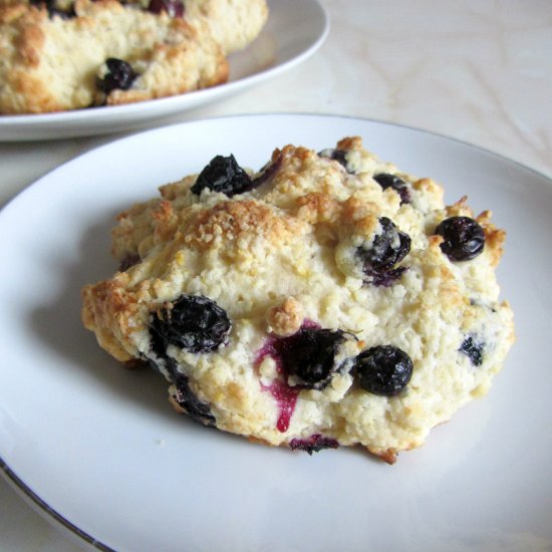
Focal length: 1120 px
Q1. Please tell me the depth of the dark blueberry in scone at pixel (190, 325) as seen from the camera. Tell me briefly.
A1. Around 0.213 m.

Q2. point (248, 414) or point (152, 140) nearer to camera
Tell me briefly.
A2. That would be point (248, 414).

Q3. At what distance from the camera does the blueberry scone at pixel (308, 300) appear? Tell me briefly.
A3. Roughly 0.219 m.

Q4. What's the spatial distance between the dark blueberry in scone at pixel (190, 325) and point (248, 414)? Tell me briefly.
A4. That's roughly 0.020 m.

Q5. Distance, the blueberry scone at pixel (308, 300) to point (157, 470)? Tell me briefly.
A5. It's about 0.044 m.

